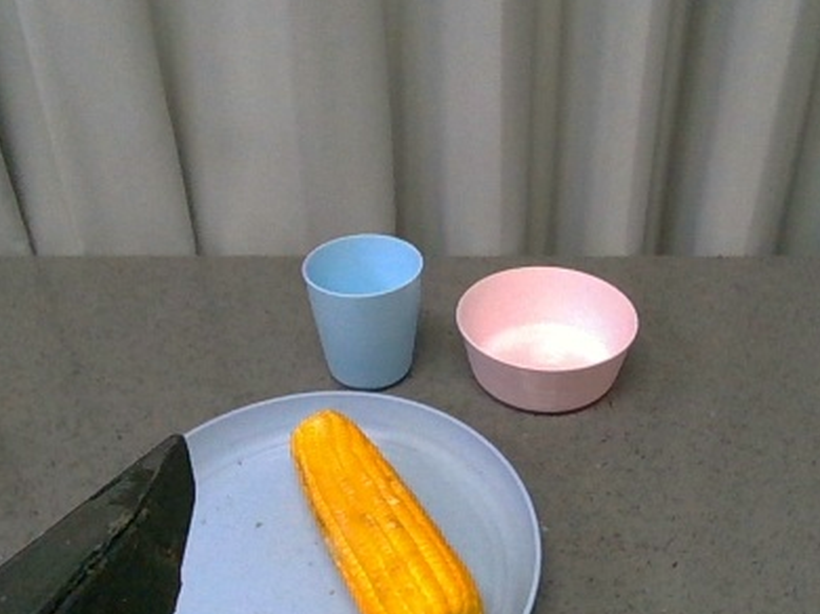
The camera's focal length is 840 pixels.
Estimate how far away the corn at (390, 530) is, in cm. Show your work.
True span ≈ 4.7 cm
Edge pixels: (339, 565), (423, 509)
Span in the image = √((423 - 339)² + (565 - 509)²) = 101 px
Distance from the camera = focal length · true span / span in the image = 840 · 4.7 / 101 = 39.1 cm
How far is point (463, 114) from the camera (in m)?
0.666
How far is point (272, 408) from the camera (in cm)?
50.4
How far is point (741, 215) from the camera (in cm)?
70.7
